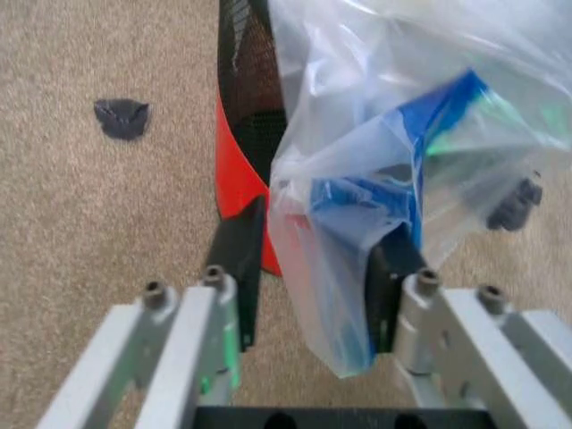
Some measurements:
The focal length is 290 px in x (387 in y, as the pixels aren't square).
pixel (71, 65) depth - 36.8 cm
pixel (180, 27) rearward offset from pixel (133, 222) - 9.6 cm
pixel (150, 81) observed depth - 39.4 cm
